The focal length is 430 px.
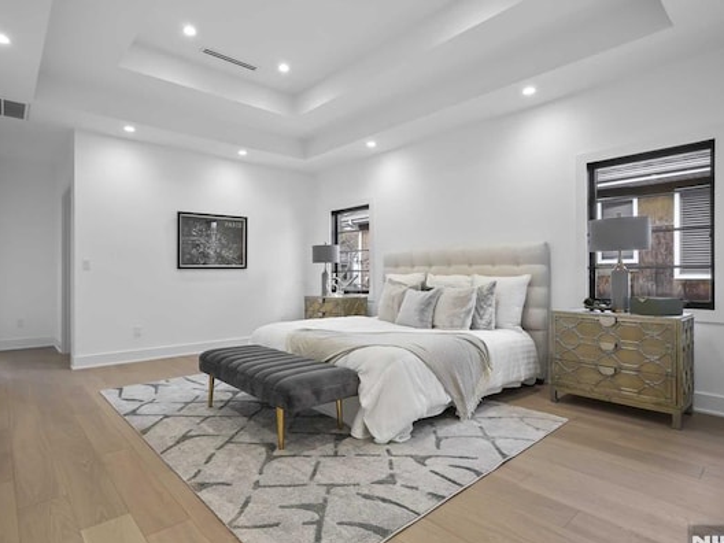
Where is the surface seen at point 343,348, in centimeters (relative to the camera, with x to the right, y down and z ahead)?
(-13, 53, 296)

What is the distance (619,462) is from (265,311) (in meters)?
4.75

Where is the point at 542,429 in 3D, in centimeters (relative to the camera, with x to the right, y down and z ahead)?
(119, 105, 294)

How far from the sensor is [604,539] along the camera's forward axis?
1752 millimetres

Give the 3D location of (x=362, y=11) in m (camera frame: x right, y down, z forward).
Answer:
(0.00, -2.08, 3.44)

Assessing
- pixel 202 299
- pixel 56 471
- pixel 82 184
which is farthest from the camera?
pixel 202 299

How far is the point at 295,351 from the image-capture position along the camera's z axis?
332 cm

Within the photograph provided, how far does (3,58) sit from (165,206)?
7.53 ft

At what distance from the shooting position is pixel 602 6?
3.20 m

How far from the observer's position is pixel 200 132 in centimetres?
498

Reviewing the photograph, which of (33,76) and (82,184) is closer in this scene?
(33,76)

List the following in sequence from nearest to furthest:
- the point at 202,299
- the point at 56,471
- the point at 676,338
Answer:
the point at 56,471, the point at 676,338, the point at 202,299

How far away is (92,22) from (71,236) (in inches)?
92.8

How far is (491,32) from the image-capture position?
3369mm

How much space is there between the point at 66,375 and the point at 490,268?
4513 mm

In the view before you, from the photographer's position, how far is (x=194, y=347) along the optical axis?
17.9ft

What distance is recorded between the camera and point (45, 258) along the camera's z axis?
20.0ft

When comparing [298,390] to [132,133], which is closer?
[298,390]

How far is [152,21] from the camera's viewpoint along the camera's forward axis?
11.3 feet

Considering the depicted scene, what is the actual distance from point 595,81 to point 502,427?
298 cm

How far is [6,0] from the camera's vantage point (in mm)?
2488

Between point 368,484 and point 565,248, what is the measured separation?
297cm

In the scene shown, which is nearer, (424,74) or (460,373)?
(460,373)
